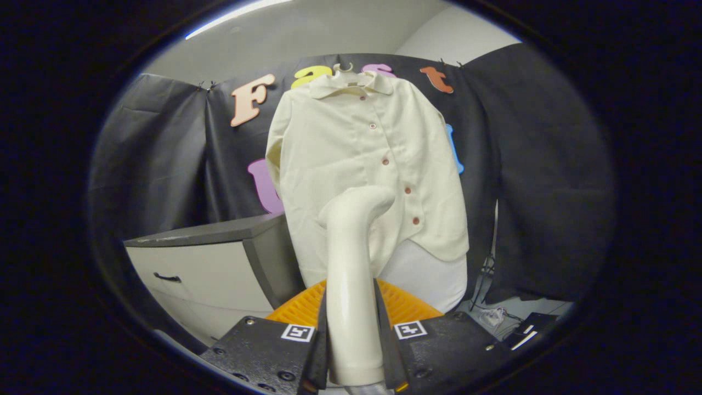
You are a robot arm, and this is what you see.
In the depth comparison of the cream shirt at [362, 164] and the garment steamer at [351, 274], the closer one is the garment steamer.
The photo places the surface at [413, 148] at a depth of 37 cm.
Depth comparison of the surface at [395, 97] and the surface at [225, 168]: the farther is the surface at [225, 168].
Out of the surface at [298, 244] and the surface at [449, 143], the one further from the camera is the surface at [449, 143].
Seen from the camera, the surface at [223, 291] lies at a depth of 18 cm.
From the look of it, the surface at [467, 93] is 70 cm from the camera.
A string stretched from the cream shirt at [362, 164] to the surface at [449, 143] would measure 23 cm.
